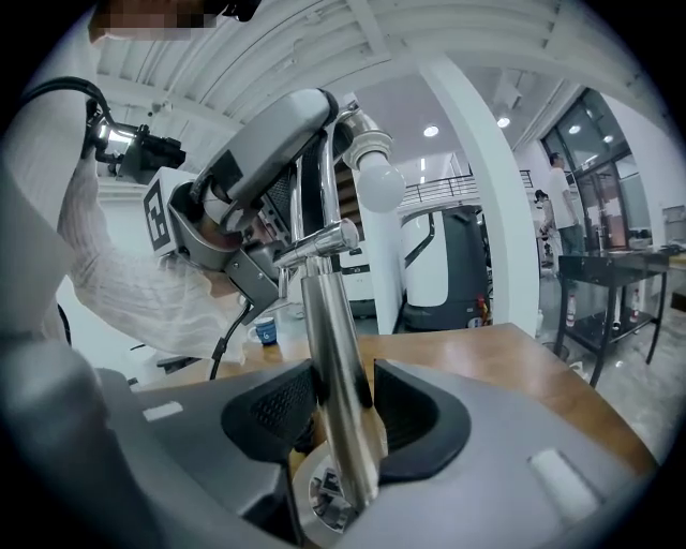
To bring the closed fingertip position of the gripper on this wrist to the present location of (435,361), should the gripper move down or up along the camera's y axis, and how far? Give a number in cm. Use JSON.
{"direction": "down", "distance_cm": 12.6}

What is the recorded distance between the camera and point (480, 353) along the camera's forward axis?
0.27 meters

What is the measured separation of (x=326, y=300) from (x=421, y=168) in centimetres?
712.4

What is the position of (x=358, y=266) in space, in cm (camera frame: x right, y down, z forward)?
(18.0, -12.5, 185.4)

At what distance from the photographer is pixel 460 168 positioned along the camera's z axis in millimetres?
4279

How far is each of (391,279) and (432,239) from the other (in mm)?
492

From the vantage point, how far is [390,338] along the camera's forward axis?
45.1cm

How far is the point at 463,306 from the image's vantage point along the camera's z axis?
3.537 ft

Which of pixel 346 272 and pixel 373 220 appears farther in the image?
pixel 346 272

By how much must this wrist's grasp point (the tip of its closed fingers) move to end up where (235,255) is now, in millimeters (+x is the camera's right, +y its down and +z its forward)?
(-77, -70, 6)

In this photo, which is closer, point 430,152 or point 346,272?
point 346,272

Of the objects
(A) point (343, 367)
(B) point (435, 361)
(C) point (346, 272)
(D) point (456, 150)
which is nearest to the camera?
(A) point (343, 367)

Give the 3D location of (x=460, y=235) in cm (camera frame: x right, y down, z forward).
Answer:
(89.0, -31.9, 105.3)

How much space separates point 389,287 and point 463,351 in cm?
105.1

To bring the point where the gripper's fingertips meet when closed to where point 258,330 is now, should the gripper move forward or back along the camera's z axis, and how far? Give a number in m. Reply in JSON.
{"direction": "forward", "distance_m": 0.410}

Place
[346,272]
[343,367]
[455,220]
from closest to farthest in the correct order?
[343,367], [455,220], [346,272]

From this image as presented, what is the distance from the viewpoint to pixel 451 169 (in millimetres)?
4634

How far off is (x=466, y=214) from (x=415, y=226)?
41.4cm

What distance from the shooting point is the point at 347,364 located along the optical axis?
8.7cm

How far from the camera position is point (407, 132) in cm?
353.0

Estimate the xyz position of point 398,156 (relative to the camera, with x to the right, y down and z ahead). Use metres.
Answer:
(1.906, -4.192, 4.673)

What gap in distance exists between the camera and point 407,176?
17.574ft

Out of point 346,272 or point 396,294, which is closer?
point 396,294

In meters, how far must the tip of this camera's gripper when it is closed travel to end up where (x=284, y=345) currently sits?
0.51

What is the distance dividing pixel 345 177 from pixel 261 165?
2236 millimetres

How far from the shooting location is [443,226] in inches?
43.56

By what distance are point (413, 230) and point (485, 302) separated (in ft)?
2.65
